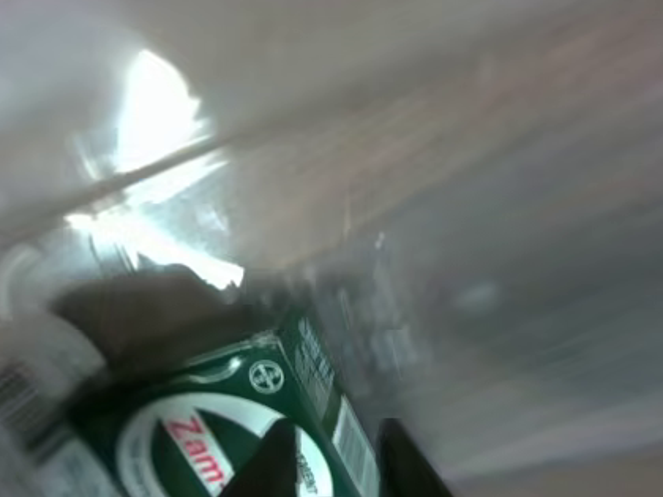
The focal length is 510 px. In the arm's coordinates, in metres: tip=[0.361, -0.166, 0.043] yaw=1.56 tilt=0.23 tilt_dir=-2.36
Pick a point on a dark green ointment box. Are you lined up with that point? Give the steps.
Dark green ointment box: pixel (174, 426)
Spot straight below the gripper: (369, 330)
Offset right in the image ≈ -0.045 m
Offset up in the image ≈ -0.016 m
Image right, in the arm's axes = (cos(yaw), sin(yaw)) = (cos(1.56), sin(1.56)) = (0.011, 1.000)
Image up, in the arm's axes = (-sin(yaw), cos(yaw)) = (-1.000, 0.011)
Move = offset right * image right + offset up * image up = -0.045 * (0.011, 1.000) + (-0.016) * (-1.000, 0.011) = (0.016, -0.045) m
Goal = tip + move = (0.361, -0.166) + (0.016, -0.045) = (0.377, -0.211) m
Distance to move = sqrt(0.016^2 + (-0.045)^2) = 0.048 m
Lined up (within 0.02 m)? 0.048 >= 0.02, so no
